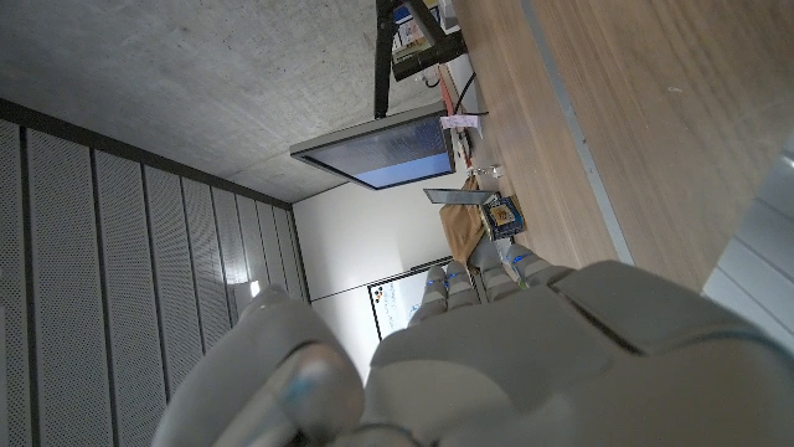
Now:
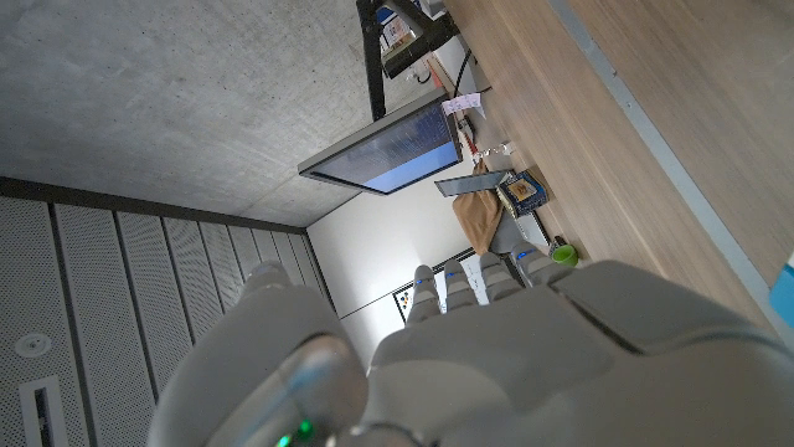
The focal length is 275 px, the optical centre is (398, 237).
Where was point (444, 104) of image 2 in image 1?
[442, 119]
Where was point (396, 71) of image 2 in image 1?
[404, 75]
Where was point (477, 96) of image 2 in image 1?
[474, 117]
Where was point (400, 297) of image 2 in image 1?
[374, 290]
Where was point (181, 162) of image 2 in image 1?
[172, 112]
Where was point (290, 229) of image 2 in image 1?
[276, 202]
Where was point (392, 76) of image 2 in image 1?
[399, 78]
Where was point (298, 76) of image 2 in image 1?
[307, 52]
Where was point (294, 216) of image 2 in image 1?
[282, 190]
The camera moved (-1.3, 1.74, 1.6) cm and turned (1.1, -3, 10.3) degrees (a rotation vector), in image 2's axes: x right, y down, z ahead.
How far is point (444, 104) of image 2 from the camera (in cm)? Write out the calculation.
Match in image 1: (442, 119)
Lens distortion: small, but non-square pixels can throw off triangulation
Depth by eye ≈ 58.0 cm
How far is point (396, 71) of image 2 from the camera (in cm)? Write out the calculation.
Match in image 1: (404, 75)
Lens distortion: small, but non-square pixels can throw off triangulation
Depth by eye ≈ 64.8 cm
